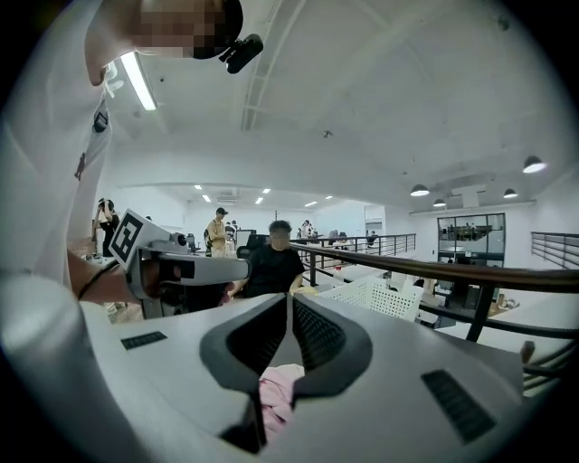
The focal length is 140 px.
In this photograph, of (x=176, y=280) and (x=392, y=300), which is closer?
(x=176, y=280)

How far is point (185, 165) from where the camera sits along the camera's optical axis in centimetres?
205.0

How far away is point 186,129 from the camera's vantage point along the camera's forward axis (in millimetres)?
1990

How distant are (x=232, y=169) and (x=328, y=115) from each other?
2.17m

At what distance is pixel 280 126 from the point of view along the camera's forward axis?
2.48 metres

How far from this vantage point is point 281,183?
2795 mm

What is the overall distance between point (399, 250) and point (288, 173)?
521.5cm

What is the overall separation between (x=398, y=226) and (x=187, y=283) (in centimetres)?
641.7

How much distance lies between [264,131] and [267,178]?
1074 millimetres

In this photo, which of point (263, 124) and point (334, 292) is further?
point (263, 124)

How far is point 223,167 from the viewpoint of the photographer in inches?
92.17

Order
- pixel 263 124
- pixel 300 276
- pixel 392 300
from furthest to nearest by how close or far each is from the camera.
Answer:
pixel 263 124 > pixel 300 276 > pixel 392 300

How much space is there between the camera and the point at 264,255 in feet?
3.96

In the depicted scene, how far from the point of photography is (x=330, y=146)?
307.5 centimetres

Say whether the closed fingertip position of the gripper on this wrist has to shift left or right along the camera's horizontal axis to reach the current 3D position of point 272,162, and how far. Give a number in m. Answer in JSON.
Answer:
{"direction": "left", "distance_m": 0.373}

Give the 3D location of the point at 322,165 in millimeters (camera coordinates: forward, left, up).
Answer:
(3071, -767, 1495)

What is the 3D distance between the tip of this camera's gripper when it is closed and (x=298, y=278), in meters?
1.20

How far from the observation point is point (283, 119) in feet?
7.56

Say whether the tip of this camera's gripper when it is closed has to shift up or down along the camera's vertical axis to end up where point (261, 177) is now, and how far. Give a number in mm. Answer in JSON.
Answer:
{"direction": "up", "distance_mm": 1068}

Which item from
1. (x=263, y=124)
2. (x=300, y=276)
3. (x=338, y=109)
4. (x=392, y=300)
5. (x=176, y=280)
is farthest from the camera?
(x=263, y=124)

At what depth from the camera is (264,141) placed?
2568 millimetres

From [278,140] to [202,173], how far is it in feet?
5.61

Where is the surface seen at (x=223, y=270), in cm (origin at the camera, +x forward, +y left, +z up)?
(13.7, 7.5, -4.8)

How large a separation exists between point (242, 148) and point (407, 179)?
16.555 feet

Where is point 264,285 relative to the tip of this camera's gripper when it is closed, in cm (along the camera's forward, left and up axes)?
(97.3, 21.4, -43.4)

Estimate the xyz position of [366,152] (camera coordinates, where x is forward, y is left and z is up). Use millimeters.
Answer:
(3043, -2009, 1992)

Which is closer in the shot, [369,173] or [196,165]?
[196,165]
